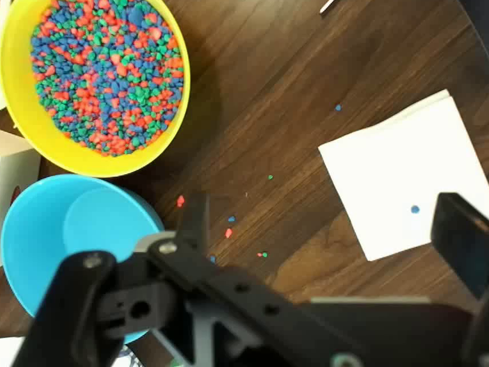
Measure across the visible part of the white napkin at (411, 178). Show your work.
Physical size ≈ 12.0 cm
Edges: (345, 207), (475, 152)
Apparent size = √((475 - 345)² + (207 - 152)²) = 141 px
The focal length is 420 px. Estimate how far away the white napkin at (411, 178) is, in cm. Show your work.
Distance = focal length × physical size / apparent size = 420 × 12.0 / 141 = 35.7 cm
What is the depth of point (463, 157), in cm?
36.0
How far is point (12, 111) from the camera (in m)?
0.37
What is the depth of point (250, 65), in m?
0.38
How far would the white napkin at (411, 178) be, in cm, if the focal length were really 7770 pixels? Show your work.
Distance = focal length × physical size / apparent size = 7770 × 12.0 / 141 = 661.3 cm
